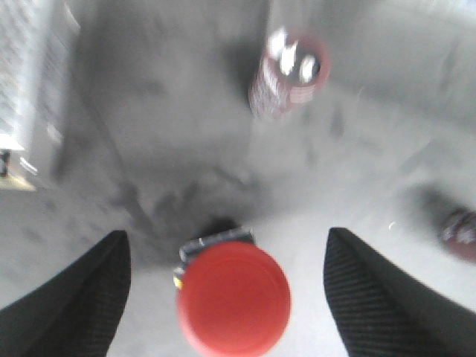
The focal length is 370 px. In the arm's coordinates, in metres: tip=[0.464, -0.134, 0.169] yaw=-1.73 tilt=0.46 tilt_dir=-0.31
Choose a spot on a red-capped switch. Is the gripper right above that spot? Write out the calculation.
Red-capped switch: pixel (232, 305)
Where the gripper would land: (227, 248)
Error right in the picture ≈ 0.002 m
Error up in the picture ≈ -0.019 m
Picture right, in the arm's axes = (cos(yaw), sin(yaw)) = (cos(-1.73), sin(-1.73)) = (-0.159, -0.987)
Picture up, in the arm's axes = (-sin(yaw), cos(yaw)) = (0.987, -0.159)
Move = error right × picture right + error up × picture up = 0.002 × (-0.159, -0.987) + (-0.019) × (0.987, -0.159) = (-0.019, 0.001) m
Target = tip + move = (0.464, -0.134) + (-0.019, 0.001) = (0.445, -0.133) m
Length of the move = √((-0.019)² + 0.001²) = 0.019 m
Lined up (within 0.02 m)? 0.019 < 0.02, so yes
